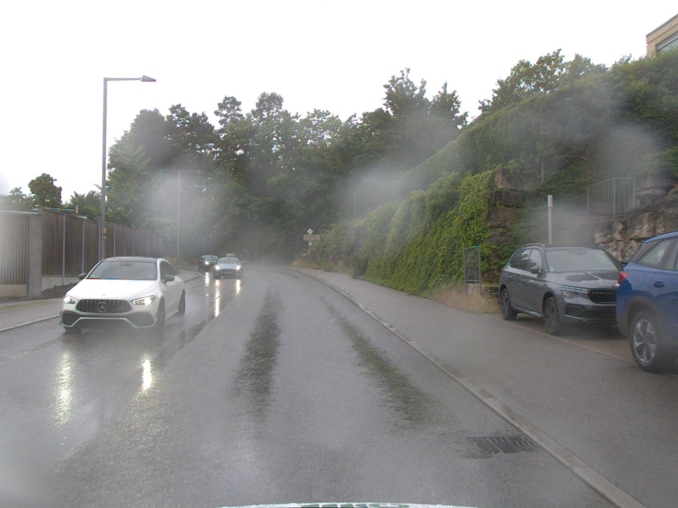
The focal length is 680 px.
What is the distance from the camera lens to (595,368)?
8654 millimetres

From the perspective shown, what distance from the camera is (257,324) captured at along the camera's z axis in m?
15.0

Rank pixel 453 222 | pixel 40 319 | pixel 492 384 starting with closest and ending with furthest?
pixel 492 384 → pixel 40 319 → pixel 453 222

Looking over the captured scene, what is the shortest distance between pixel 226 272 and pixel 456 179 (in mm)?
24618

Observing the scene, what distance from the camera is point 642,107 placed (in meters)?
18.0

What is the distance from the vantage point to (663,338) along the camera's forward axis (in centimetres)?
809

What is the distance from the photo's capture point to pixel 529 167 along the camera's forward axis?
19155 mm

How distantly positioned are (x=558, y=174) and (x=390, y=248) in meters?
11.7

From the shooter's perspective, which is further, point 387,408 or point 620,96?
point 620,96

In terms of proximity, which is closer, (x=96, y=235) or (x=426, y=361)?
(x=426, y=361)

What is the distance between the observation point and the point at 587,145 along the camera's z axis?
61.9ft

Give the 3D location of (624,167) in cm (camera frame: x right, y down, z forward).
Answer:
(763, -221, 1851)

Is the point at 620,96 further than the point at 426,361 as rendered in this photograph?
Yes

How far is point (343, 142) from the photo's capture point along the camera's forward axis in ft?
259

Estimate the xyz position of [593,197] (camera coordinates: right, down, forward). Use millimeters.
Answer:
(6821, -1430, 18536)

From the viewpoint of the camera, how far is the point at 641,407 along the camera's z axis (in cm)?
654

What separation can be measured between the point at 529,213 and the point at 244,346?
10.3 meters

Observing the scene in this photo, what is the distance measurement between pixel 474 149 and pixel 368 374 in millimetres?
16146

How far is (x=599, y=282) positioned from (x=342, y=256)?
3869 cm

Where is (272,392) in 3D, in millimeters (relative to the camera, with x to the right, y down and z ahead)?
(-739, 1459, 7554)

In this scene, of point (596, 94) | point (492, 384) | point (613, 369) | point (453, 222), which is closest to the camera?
point (492, 384)

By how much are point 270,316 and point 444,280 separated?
21.1 feet

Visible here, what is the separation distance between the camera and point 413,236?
26372 millimetres
